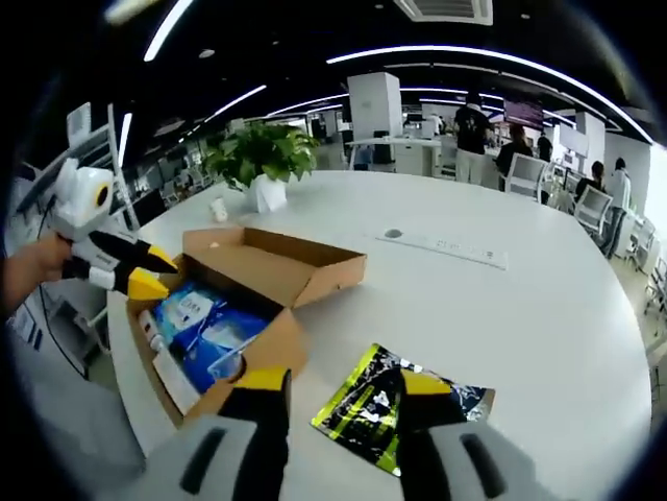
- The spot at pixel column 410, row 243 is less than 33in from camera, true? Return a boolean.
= True
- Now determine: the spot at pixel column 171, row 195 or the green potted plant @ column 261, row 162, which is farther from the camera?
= spot at pixel column 171, row 195
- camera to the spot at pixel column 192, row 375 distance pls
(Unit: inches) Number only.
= 6.8
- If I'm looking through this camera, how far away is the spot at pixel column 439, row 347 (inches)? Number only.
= 9.4
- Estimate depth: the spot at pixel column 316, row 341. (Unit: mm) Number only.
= 267
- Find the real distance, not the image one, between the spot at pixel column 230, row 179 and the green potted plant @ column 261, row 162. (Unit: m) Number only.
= 0.125
